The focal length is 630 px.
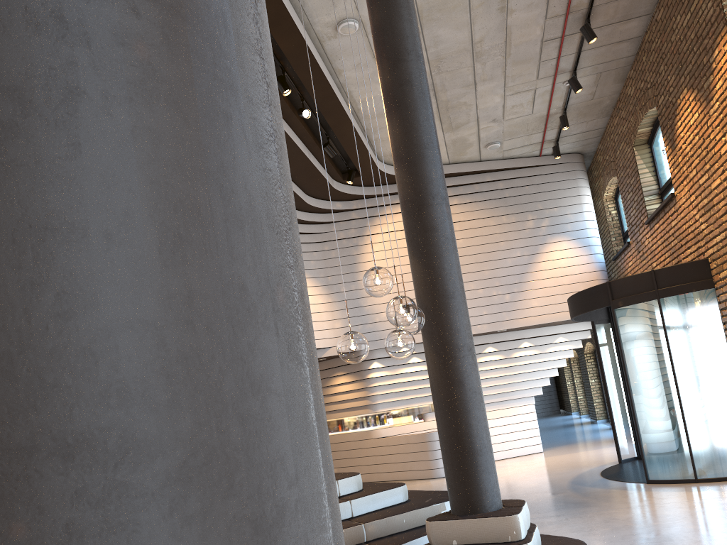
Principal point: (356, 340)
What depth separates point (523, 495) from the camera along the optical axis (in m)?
8.91

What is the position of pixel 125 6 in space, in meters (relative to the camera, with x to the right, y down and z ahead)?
(-0.10, -0.15, 0.28)

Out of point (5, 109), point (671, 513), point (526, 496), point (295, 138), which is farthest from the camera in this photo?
point (295, 138)

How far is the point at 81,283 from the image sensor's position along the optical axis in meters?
0.25

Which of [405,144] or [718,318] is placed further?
[718,318]

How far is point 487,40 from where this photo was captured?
328 inches

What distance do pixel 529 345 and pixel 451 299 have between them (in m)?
9.56

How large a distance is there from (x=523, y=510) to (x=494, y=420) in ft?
31.8

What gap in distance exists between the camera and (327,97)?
28.9ft

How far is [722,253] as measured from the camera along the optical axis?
24.5 ft

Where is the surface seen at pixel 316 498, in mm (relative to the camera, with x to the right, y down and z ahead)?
(-21, 84, 333)

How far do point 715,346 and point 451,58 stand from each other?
16.9ft

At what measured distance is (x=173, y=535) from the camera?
25cm

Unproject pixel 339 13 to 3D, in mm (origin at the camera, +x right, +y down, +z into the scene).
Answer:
(-193, -3818, 7320)

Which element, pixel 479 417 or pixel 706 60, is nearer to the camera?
pixel 479 417

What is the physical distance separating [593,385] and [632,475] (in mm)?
11171

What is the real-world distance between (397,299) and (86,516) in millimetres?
3059

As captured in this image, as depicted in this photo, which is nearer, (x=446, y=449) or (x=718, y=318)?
(x=446, y=449)

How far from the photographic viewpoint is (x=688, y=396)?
7967 millimetres

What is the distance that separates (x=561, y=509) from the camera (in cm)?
755

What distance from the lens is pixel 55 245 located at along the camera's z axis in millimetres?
242

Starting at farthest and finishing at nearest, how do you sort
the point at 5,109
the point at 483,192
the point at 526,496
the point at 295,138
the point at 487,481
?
the point at 483,192 > the point at 295,138 > the point at 526,496 > the point at 487,481 > the point at 5,109

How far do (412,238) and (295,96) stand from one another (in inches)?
204
